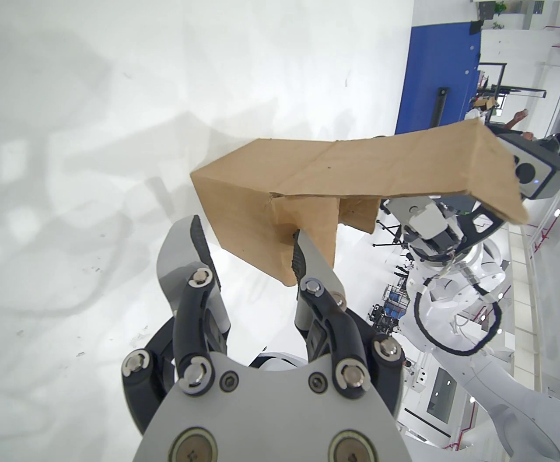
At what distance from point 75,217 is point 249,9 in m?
0.188

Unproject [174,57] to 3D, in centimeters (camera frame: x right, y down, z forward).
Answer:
(-6.0, -11.0, 12.2)

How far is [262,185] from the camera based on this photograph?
0.120 metres

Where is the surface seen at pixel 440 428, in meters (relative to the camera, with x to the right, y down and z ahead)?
(4.109, 4.690, 4.559)

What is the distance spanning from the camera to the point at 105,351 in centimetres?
14.8

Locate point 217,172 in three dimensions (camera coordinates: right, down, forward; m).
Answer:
(-0.039, -0.046, 0.148)

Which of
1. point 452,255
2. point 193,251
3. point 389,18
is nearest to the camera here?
point 193,251

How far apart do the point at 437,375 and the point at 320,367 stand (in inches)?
290.68

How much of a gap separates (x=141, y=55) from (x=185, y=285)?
0.131m

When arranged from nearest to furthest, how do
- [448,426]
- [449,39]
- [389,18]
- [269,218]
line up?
[269,218], [389,18], [449,39], [448,426]

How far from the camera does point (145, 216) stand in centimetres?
14.2

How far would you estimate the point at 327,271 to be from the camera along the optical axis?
103mm

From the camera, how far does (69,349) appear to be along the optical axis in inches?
5.07

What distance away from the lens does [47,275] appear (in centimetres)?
11.0

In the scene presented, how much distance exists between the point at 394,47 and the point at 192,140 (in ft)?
1.463

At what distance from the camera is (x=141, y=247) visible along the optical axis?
0.147 meters

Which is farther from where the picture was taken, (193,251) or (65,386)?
(65,386)

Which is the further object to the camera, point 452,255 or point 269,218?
point 452,255

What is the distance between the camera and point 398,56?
1.250 ft

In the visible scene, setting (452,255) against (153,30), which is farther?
(452,255)

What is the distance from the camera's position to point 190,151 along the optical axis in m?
0.151

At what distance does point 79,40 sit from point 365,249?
12.177 feet

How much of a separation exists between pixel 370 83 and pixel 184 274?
412 millimetres
